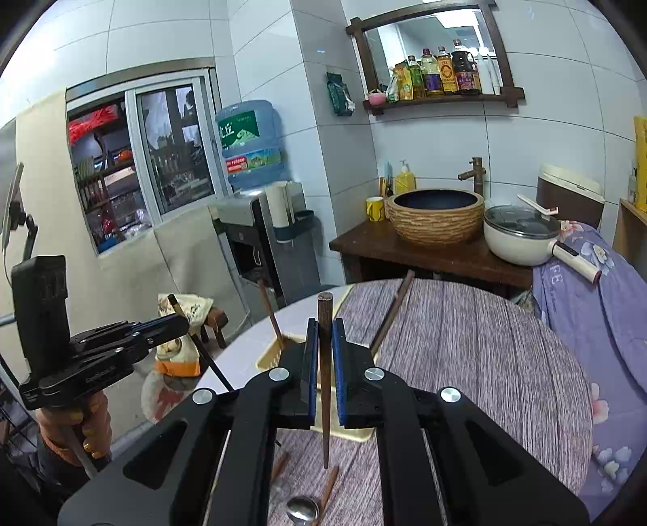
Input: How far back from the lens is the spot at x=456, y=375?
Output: Estimated at 36.1 cm.
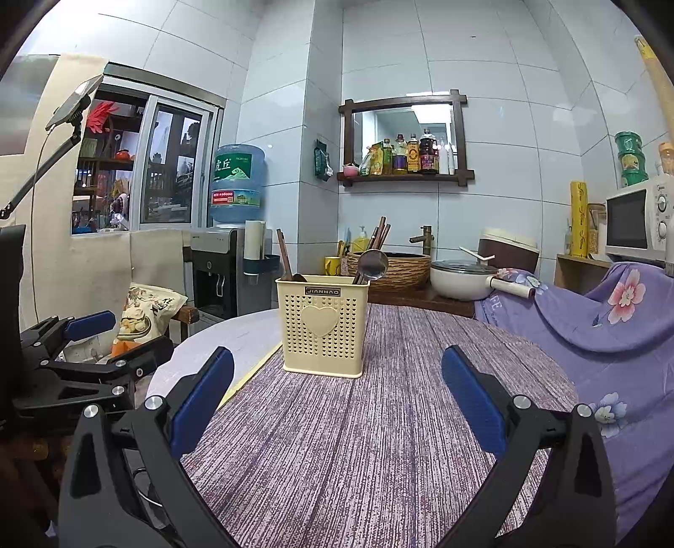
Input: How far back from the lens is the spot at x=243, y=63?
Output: Estimated at 122.9 cm.
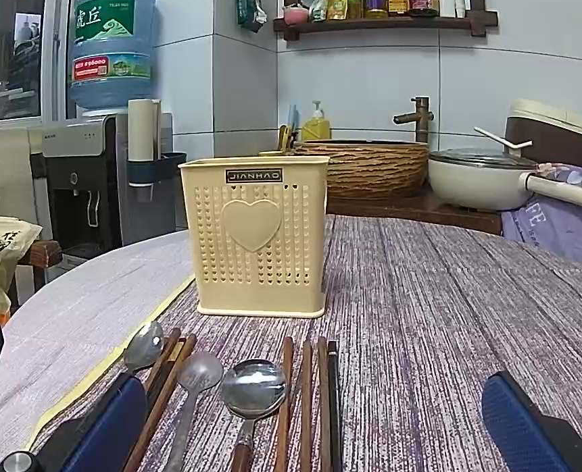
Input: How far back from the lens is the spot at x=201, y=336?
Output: Estimated at 37.8 cm.
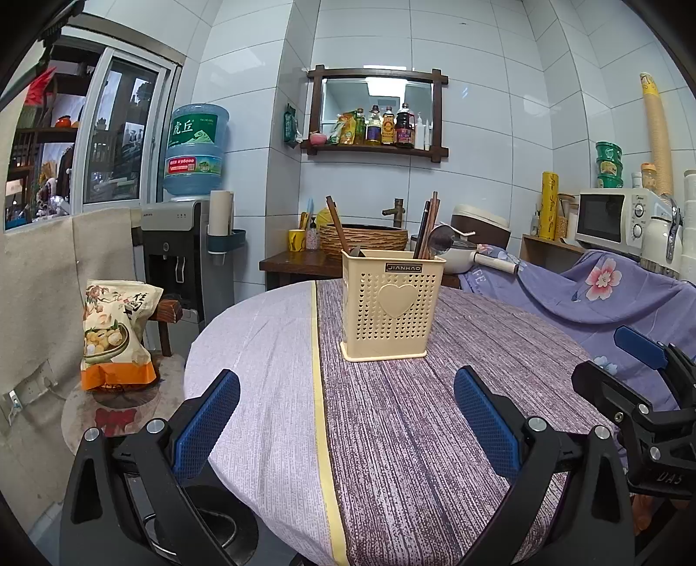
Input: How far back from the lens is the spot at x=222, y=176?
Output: Estimated at 102.1 cm.
